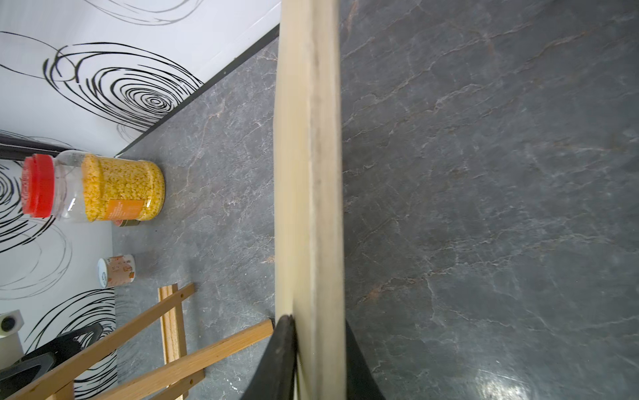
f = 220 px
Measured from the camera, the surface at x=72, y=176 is 417 mm away.
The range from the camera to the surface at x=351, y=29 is 285 mm.
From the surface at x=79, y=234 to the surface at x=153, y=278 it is 380 mm.
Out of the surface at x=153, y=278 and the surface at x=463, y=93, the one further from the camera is the surface at x=153, y=278.
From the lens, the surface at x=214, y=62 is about 446 mm away.
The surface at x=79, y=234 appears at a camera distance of 713 mm.
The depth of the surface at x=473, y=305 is 212 mm.
